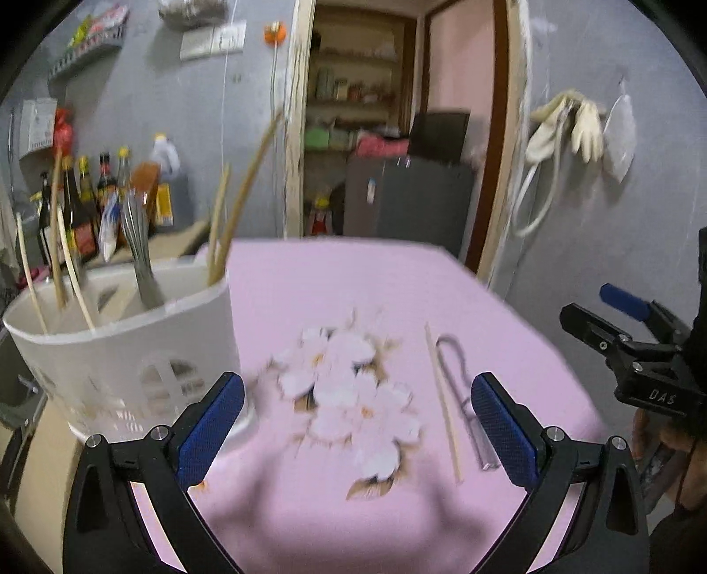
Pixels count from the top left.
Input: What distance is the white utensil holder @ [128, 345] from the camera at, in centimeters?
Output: Close to 9.3 cm.
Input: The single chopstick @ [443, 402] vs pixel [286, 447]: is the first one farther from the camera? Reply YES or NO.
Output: YES
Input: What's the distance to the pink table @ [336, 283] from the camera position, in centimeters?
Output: It's roughly 37.2 cm from the lens.
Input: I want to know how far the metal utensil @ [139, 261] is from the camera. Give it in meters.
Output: 0.129 m from the camera.
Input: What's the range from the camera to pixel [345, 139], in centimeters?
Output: 166.1 cm, roughly.
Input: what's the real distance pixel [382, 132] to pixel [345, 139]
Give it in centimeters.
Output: My estimate is 26.5 cm.
